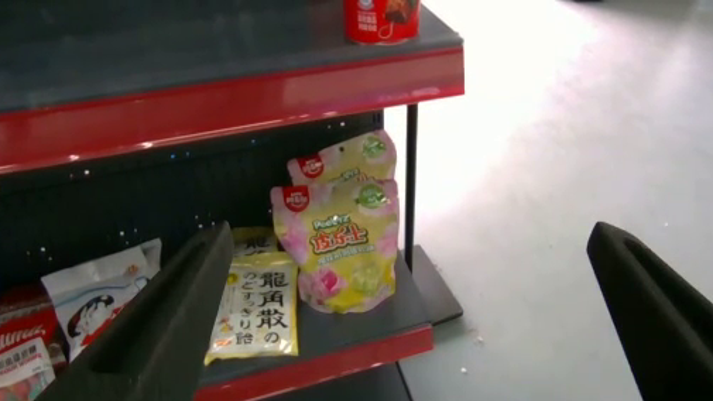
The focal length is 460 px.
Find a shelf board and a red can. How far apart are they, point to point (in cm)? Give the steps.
Shelf board: pixel (178, 72), depth ≈ 37.2 cm
Red can: pixel (381, 28), depth ≈ 39.4 cm
Difference across the image ≈ 17.1 cm
Depth difference = 39.4 - 37.2 = 2.2 cm
Total distance = √(difference across the image² + depth difference²) = √(17.1² + 2.2²) = 17.2 cm
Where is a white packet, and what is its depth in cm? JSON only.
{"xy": [89, 290], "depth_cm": 70.6}
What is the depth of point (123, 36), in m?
0.432
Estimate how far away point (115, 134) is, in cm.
35.5
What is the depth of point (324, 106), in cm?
39.6
